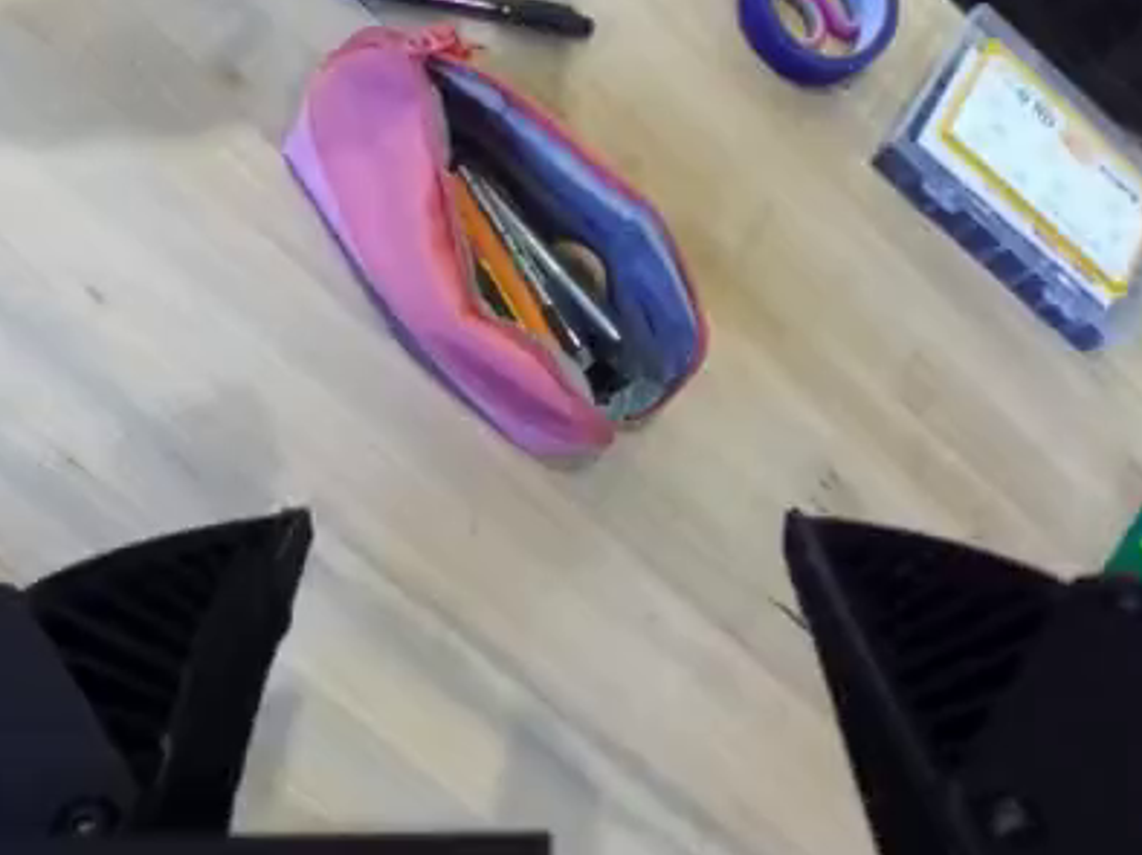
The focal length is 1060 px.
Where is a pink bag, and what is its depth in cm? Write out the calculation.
Position in the image: (398, 105)
Endpoints: (312, 81), (665, 399)
Apparent size = √((665 − 312)² + (399 − 81)²) = 475 px
Actual size ≈ 22.4 cm
Distance = focal length × actual size / apparent size = 1060 × 22.4 / 475 = 50.0 cm
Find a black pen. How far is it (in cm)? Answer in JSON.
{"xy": [540, 15], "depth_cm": 58.2}
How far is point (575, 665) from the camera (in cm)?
51.7
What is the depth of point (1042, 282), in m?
0.647
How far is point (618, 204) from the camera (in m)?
0.461
